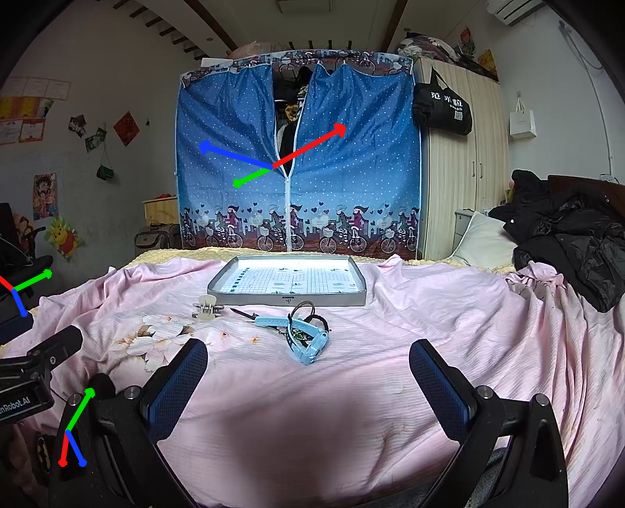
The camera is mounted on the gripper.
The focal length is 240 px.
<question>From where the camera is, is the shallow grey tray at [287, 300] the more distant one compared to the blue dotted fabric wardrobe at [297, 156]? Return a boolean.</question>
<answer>False</answer>
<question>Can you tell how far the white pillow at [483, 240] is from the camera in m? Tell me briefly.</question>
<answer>Close to 0.83 meters.</answer>
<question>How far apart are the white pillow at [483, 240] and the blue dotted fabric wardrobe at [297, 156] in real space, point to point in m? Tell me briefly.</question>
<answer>Roughly 1.05 meters.</answer>
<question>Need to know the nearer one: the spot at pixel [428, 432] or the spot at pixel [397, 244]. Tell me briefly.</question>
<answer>It looks like the spot at pixel [428, 432] is nearer.</answer>
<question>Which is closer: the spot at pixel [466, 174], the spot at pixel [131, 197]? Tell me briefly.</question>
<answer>Going with the spot at pixel [466, 174].</answer>
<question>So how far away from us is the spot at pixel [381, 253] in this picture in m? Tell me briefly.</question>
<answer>It's about 1.36 meters away.</answer>
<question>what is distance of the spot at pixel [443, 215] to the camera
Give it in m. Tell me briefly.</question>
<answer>About 1.31 meters.</answer>
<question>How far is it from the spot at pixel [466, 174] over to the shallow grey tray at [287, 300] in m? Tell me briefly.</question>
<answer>Best guess: 1.42 meters.</answer>
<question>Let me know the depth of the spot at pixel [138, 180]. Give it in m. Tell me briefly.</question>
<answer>The camera is 2.10 meters from the spot at pixel [138, 180].</answer>
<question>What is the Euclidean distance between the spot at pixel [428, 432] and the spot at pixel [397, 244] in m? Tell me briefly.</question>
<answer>Around 1.29 meters, point to point.</answer>
